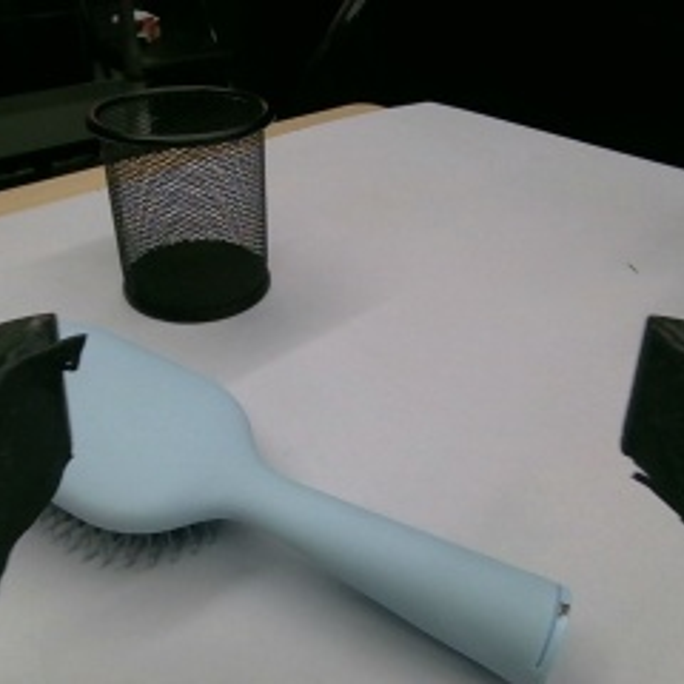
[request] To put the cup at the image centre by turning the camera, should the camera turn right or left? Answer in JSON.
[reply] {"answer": "left"}
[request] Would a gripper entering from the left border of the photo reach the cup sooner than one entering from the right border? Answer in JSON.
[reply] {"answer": "yes"}
